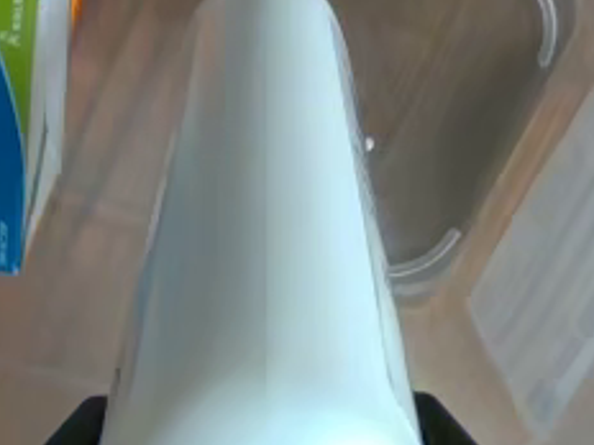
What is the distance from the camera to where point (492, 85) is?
0.769ft

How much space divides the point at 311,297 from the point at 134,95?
158 millimetres

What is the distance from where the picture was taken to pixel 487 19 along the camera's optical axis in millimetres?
225

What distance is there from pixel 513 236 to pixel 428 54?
5.7 cm

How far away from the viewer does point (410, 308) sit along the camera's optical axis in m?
0.268

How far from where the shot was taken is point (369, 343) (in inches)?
3.21

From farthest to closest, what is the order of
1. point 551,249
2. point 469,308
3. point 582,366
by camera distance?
1. point 469,308
2. point 551,249
3. point 582,366

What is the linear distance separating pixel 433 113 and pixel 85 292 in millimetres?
118

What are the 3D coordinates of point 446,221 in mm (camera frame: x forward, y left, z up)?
(254, -45, 1)

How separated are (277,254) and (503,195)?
17.6 centimetres

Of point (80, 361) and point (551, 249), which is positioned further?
point (80, 361)

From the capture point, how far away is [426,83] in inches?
9.16

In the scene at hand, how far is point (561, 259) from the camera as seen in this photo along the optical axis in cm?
21.6

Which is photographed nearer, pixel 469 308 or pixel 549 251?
pixel 549 251

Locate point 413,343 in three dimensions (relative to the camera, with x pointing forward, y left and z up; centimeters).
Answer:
(27.5, -3.7, -3.9)

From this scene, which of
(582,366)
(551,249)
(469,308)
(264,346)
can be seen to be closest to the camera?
(264,346)

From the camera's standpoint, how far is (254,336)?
7.7 centimetres

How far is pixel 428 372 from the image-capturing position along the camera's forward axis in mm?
282

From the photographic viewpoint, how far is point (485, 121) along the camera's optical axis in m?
0.240

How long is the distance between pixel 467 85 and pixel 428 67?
13mm

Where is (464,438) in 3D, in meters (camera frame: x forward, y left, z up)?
(0.084, -0.016, -0.021)
